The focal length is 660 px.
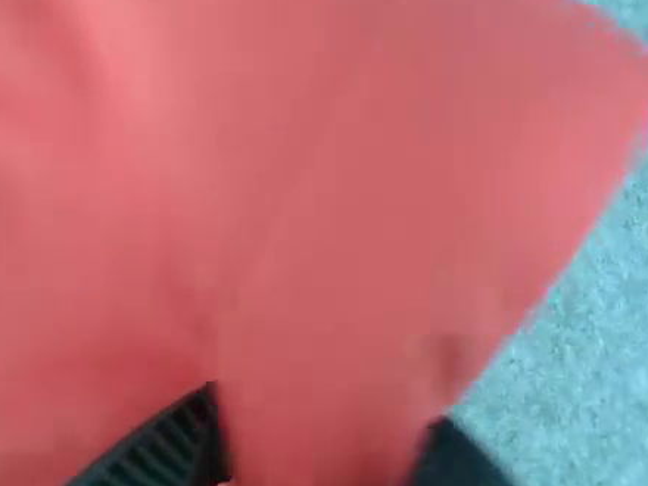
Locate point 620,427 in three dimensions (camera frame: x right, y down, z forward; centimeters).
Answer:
(12.5, 7.8, 28.0)

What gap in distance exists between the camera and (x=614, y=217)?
275 mm

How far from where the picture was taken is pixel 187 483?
0.329 ft

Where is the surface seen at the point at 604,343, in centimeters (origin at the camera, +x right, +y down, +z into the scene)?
(11.6, 4.2, 27.6)

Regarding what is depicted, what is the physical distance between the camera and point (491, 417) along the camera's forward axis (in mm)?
262

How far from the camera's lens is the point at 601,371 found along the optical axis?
276 millimetres

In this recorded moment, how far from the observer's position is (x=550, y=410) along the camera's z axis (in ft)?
0.886

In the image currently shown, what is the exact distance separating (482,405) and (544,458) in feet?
0.122

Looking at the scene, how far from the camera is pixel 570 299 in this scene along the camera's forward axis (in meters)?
0.270

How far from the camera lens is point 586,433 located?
0.275m

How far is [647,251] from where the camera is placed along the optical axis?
28.0 cm

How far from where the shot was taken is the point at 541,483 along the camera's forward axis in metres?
0.270

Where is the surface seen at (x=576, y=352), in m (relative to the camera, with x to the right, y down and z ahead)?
(0.103, 0.045, 0.273)
